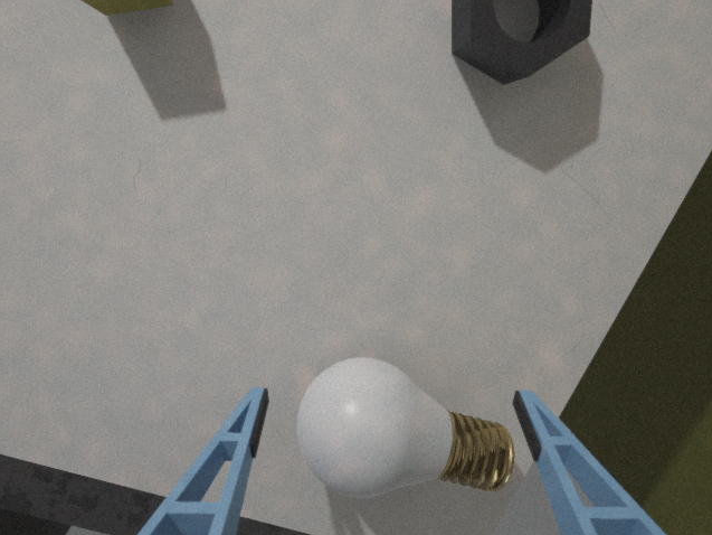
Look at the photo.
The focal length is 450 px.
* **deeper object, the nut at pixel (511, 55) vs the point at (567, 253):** the point at (567, 253)
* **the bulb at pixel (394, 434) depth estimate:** 14.5 cm
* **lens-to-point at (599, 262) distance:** 18.4 cm
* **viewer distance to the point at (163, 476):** 19.2 cm
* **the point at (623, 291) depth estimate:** 18.9 cm
